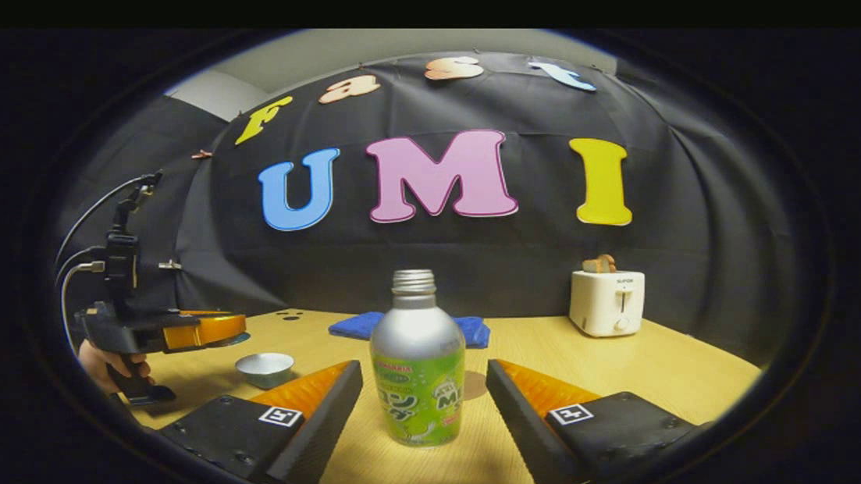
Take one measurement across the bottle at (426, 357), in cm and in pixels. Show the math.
True size: about 6.2 cm
Opposite edges: (371, 357), (464, 357)
Size in pixels = 464 - 371 = 93 px
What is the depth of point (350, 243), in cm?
65.8
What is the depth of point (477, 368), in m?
0.363
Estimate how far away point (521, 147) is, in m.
0.503
